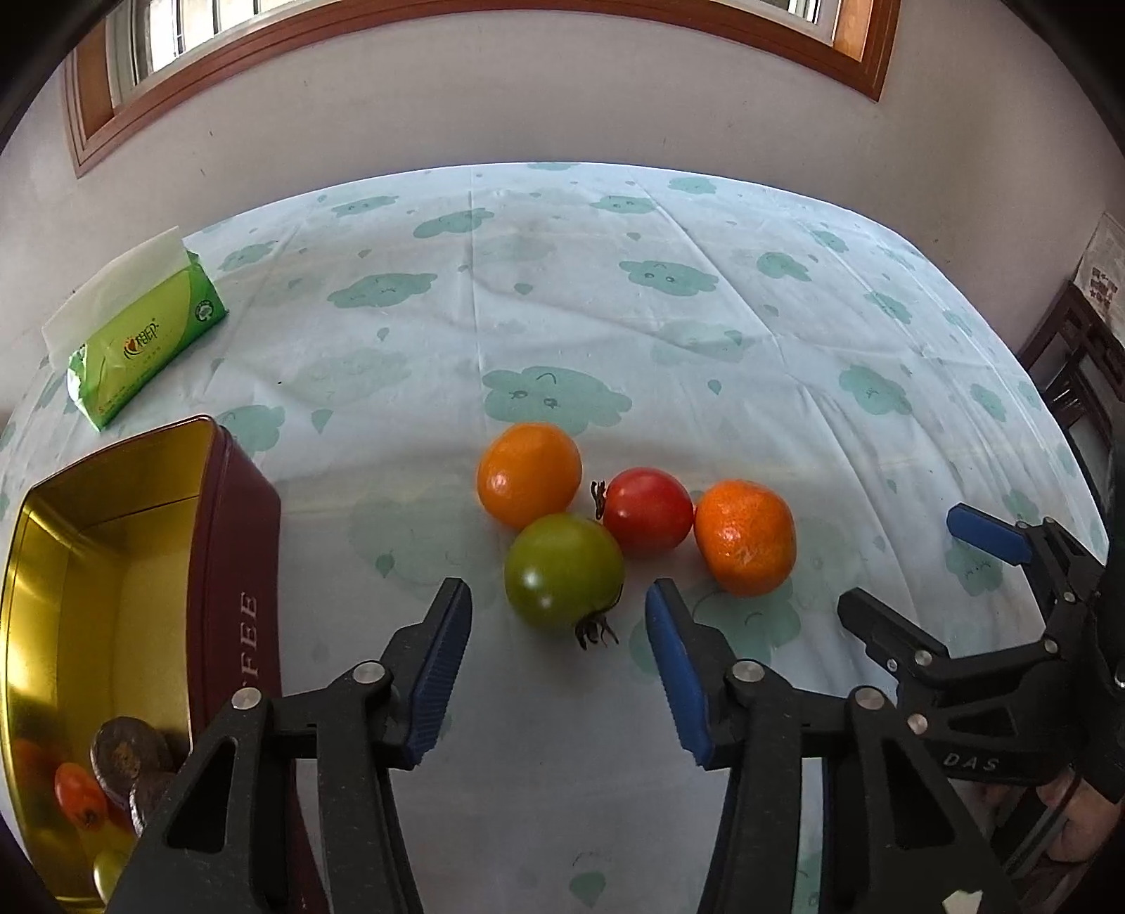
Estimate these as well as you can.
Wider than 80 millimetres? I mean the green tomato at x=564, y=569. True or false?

false

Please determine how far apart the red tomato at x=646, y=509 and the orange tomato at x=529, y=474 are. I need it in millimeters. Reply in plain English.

Approximately 40 millimetres.

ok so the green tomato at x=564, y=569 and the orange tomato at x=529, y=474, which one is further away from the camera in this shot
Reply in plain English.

It's the orange tomato.

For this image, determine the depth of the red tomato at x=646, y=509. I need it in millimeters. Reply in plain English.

Close to 138 millimetres.

